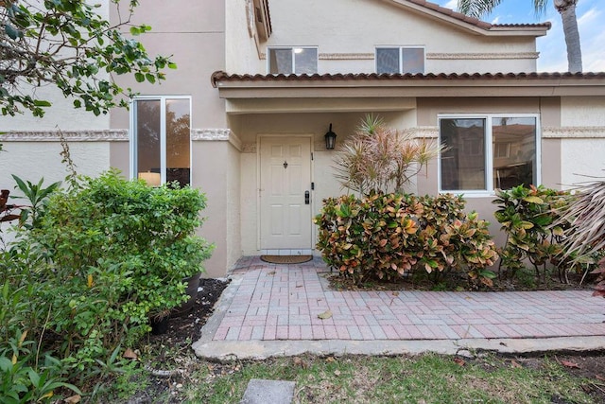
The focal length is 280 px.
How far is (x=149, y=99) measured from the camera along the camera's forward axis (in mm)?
4457

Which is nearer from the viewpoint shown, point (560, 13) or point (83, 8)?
point (83, 8)

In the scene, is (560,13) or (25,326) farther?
(560,13)

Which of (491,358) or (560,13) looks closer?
(491,358)

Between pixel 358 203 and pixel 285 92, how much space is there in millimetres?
2083

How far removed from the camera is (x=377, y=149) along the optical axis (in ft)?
13.0

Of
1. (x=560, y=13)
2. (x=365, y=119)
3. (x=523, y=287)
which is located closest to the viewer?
(x=523, y=287)

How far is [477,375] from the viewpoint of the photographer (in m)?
2.10

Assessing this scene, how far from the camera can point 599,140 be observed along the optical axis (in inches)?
179

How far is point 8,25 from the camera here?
1.88 meters

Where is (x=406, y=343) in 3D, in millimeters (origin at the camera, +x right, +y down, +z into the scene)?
(902, 1236, 2434)

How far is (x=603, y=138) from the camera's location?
453cm

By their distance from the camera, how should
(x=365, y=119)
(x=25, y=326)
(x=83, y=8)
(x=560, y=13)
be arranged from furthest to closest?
(x=560, y=13) > (x=365, y=119) > (x=83, y=8) > (x=25, y=326)

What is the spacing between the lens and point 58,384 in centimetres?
166

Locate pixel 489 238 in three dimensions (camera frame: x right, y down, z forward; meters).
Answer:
(2.60, 0.51, 3.89)

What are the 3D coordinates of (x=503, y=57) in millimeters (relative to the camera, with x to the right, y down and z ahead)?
(5307, -3821, 7375)

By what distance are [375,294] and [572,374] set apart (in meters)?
1.85

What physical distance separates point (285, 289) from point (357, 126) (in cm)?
347

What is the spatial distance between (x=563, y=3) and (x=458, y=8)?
14.7 feet

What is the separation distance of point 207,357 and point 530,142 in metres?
5.59

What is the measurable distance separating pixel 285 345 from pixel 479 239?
2.96 metres

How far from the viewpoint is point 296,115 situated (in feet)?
19.0

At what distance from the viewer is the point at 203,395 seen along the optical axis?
1.92m
